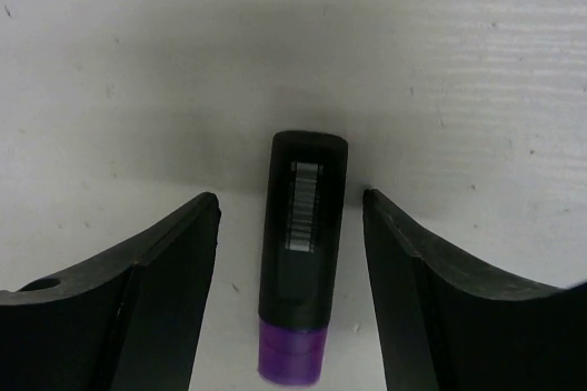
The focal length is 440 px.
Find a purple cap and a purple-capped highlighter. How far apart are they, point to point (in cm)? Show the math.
Purple cap: pixel (289, 353), depth: about 15.6 cm
Purple-capped highlighter: pixel (307, 170), depth: about 13.7 cm
Offset in the image plane: about 6.7 cm
Depth offset = 15.6 - 13.7 = 1.9 cm
Straight-line distance = sqrt(offset in the image plane^2 + depth offset^2) = sqrt(6.7^2 + 1.9^2) = 7.0 cm
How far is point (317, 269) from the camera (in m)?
0.15
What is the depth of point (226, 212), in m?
0.16
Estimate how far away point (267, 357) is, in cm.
16.1
